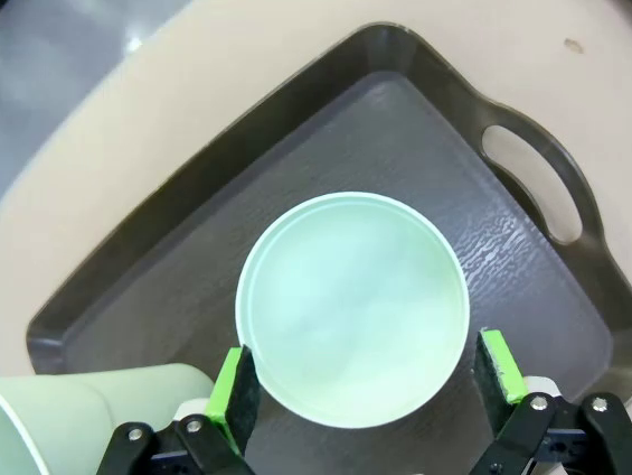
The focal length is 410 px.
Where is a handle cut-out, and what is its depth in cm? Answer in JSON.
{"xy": [543, 178], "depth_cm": 23.2}
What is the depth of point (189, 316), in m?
0.26
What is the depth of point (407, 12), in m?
0.27
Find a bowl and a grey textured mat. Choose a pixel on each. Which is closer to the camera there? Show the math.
Bowl: at (352, 307), depth ≈ 22.4 cm
Grey textured mat: at (425, 139), depth ≈ 24.7 cm
Comparison: 22.4 < 24.7
Answer: bowl
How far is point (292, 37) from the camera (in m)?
0.28
